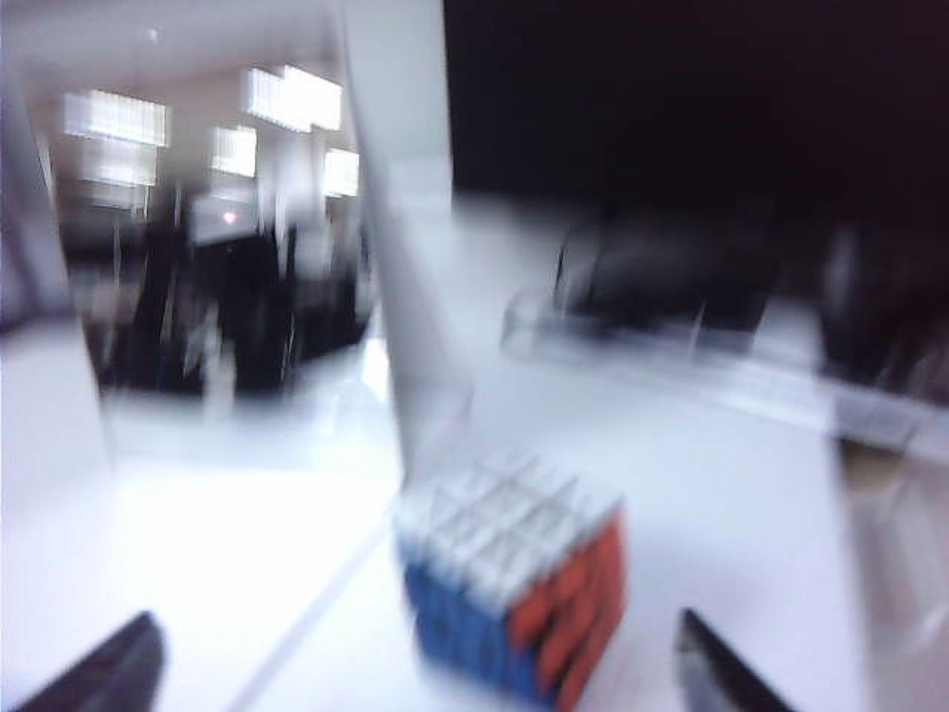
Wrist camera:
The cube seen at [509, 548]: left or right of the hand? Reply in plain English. In the photo, the cube seen at [509, 548] is found to the right of the gripper.
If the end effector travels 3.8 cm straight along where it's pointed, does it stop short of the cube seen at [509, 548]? yes
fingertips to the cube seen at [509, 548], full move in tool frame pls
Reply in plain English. Using the gripper's own axes, the move from the fingertips to the cube seen at [509, 548] is 1.5 cm right, 7.8 cm down and 8.4 cm forward.
